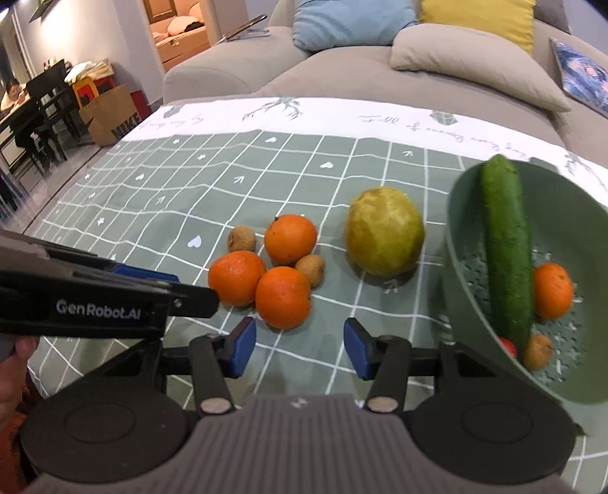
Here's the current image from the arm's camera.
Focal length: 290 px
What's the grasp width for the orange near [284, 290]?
I'd estimate 37 mm.
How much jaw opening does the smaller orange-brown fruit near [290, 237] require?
Something like 42 mm.
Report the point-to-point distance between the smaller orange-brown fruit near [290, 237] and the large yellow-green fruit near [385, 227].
It comes to 72 mm.
